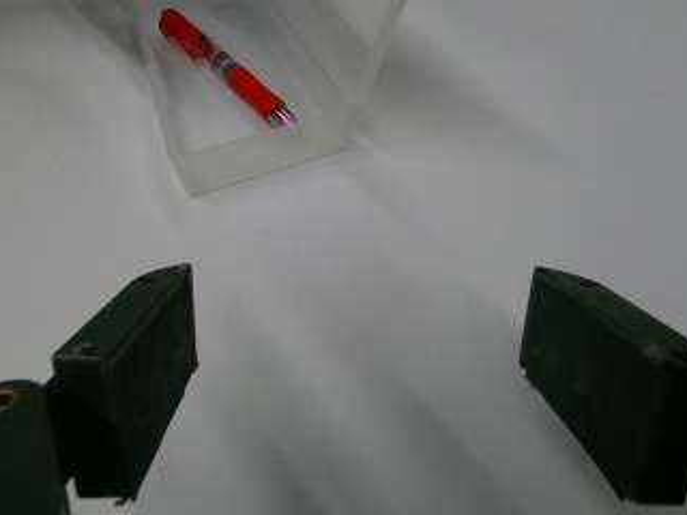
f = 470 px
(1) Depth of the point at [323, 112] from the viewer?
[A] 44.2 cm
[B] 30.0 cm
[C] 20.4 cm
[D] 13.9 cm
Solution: C
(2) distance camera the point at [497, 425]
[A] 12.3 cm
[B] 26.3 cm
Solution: A
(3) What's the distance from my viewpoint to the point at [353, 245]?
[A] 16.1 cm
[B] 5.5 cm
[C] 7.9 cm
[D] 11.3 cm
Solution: A
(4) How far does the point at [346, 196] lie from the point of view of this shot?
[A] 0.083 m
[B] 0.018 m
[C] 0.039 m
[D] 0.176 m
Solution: D
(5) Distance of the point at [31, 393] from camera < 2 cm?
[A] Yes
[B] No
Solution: B
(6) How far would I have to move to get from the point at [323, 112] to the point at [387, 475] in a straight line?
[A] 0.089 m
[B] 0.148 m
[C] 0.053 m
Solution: B
